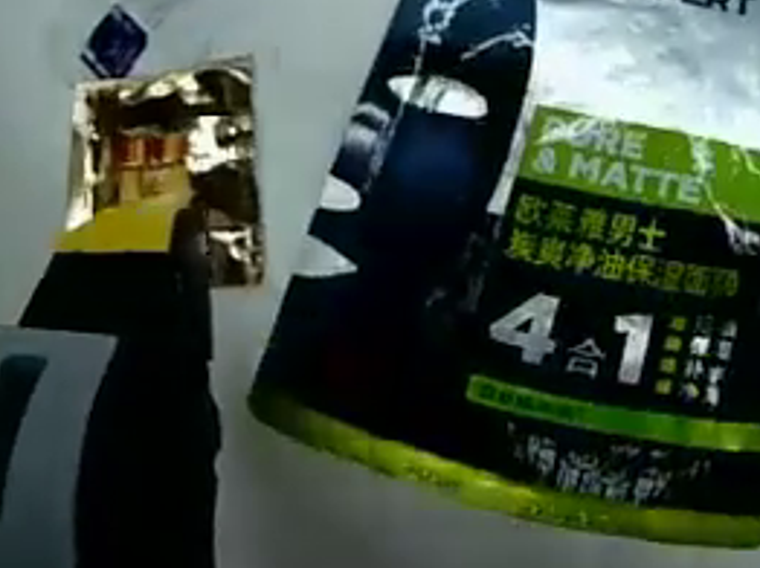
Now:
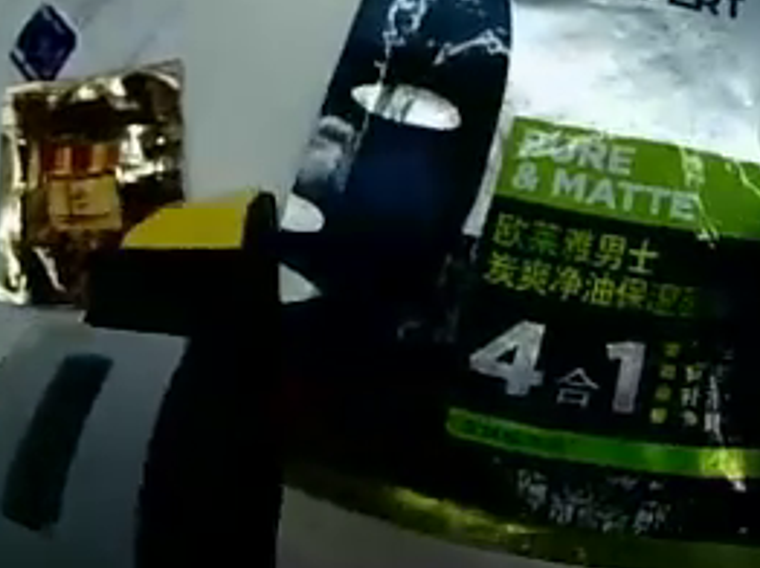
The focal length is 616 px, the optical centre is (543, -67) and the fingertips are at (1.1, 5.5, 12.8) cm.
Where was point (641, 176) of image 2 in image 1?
[651, 160]
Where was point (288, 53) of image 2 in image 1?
[333, 48]
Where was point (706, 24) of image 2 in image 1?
[717, 21]
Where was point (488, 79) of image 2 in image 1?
[513, 71]
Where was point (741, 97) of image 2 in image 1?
[749, 88]
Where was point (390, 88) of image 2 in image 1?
[424, 79]
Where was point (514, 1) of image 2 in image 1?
[539, 0]
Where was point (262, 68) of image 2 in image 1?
[311, 62]
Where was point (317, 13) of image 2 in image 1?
[359, 11]
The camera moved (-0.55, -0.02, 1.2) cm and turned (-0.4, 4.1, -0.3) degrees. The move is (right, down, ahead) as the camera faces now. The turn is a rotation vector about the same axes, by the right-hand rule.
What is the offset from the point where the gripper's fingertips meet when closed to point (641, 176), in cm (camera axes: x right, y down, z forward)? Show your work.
Match in image 1: (651, 160)
Lens distortion: large, but it mostly cancels out here
Without the rotation = (651, 160) rotated by (0.4, -4.1, 0.3) degrees = (605, 153)
Disparity in x = 605 - 641 = -36 px
Pixels from centre = 605 - 543 = 62 px
Depth = (focal length · move right - pixels from centre · move ahead) / disparity = (616 · (-0.55) - 62 · 1.2) / (-36) = (-338.8 - 74.4) / (-36) = -413.2 / (-36) = 11.5 cm
Right of the camera ≈ 2.0 cm
Down from the camera ≈ 4.9 cm
Offset = (right, down, depth) - fingertips = (2.0, 4.9, 11.5) - (1.1, 5.5, 12.8) = (0.9, -0.6, -1.3) cm
Would the fingertips close on that exact spot? yes
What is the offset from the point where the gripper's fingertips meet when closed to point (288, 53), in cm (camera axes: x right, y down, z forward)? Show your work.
Match in image 1: (333, 48)
Lens distortion: too large to triangulate
Depth by eye ≈ 13.9 cm
Right of the camera ≈ -6.2 cm
Down from the camera ≈ 2.9 cm
Offset = (right, down, depth) - fingertips = (-6.2, 2.9, 13.9) - (1.1, 5.5, 12.8) = (-7.3, -2.6, 1.1) cm
Would the fingertips close on that exact spot? no
